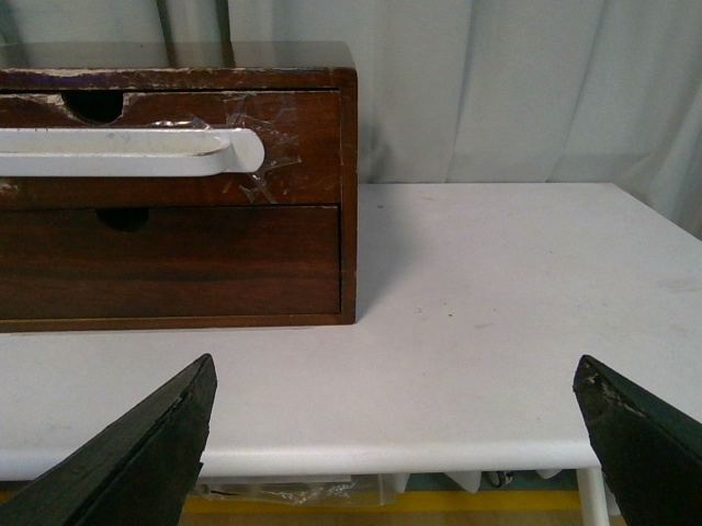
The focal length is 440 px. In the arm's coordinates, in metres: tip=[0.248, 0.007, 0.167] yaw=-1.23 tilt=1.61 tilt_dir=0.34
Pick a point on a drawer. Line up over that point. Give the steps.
Drawer: at (306, 121)
Going straight down, the gripper lands: below the picture
Error right in the picture ~ -0.038 m
Error up in the picture ~ 0.230 m
Picture right, in the arm's axes = (cos(yaw), sin(yaw)) = (cos(-1.23), sin(-1.23)) = (0.334, -0.942)
Picture up, in the arm's axes = (-sin(yaw), cos(yaw)) = (0.942, 0.334)
Move = error right * picture right + error up * picture up = -0.038 * (0.334, -0.942) + 0.230 * (0.942, 0.334) = (0.204, 0.113) m
New position = tip + move = (0.248, 0.007) + (0.204, 0.113) = (0.452, 0.120) m
Distance to move = sqrt(0.204**2 + 0.113**2) = 0.233 m
Already lined up (within 0.02 m)? 0.233 >= 0.02, so no
